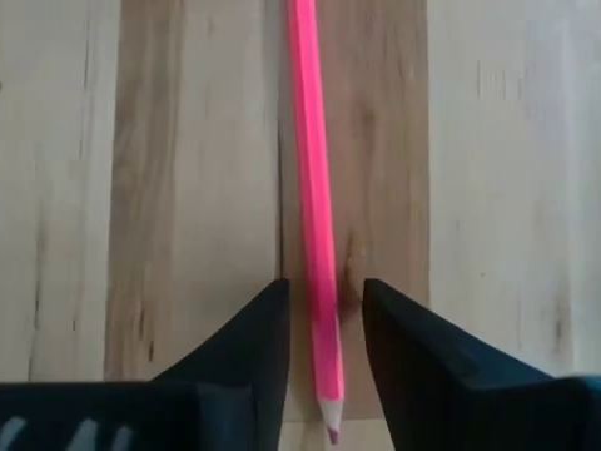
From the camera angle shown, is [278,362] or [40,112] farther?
[40,112]

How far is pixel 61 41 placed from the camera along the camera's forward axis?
103mm

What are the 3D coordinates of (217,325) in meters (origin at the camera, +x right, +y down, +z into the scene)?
(-0.022, 0.026, 0.105)

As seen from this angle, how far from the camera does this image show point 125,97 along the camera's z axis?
10.5cm

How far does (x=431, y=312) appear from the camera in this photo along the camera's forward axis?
0.277 ft

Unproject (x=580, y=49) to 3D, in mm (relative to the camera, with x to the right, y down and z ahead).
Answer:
(84, -53, 123)

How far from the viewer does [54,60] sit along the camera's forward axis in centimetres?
10.3

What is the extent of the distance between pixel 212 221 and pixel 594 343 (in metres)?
0.115

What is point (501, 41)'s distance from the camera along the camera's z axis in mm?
119

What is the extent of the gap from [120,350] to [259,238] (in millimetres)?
45

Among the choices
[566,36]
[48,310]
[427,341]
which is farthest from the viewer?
[566,36]

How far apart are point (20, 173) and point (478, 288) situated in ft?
0.411

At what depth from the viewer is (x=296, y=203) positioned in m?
0.109

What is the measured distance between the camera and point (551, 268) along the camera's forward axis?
11.8 centimetres

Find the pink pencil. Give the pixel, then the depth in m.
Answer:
(311, 188), 0.108 m

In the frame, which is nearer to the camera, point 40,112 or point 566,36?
point 40,112

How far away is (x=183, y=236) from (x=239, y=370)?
0.053 m

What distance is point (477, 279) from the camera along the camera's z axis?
0.376 feet
